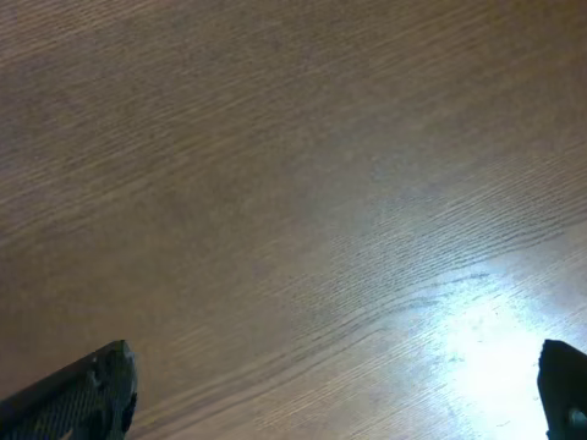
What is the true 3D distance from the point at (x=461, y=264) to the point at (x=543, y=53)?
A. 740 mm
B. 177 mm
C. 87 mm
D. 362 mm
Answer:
B
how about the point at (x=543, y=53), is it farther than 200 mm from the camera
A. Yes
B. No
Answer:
A
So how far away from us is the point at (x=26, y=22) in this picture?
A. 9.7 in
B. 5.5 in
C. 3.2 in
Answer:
A
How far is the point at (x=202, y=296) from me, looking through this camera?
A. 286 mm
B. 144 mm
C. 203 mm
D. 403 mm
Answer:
A
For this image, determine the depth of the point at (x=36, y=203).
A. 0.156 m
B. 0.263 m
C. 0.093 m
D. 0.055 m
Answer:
B
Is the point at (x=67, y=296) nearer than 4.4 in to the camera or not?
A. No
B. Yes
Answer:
A
